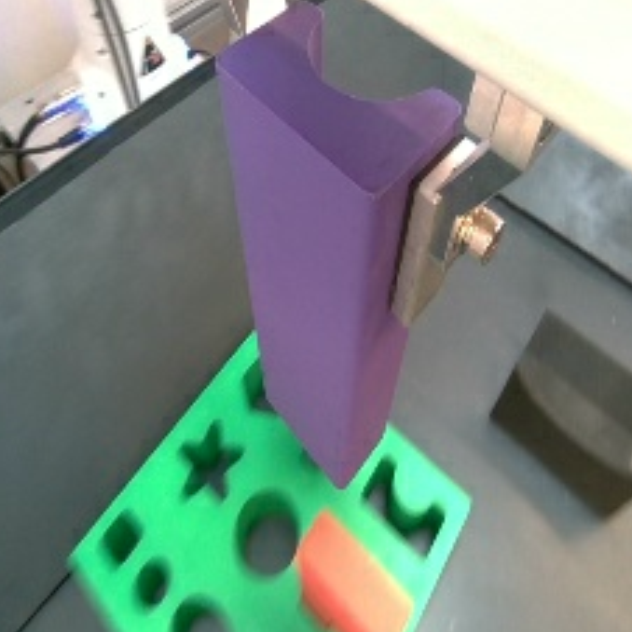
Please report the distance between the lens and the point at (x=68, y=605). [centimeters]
37.0

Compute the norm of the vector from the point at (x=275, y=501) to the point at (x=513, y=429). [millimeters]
237

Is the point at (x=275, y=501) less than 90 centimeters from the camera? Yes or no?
yes

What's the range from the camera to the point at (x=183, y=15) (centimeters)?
84.4

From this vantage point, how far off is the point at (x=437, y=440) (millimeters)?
438

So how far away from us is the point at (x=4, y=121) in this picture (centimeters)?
63.5

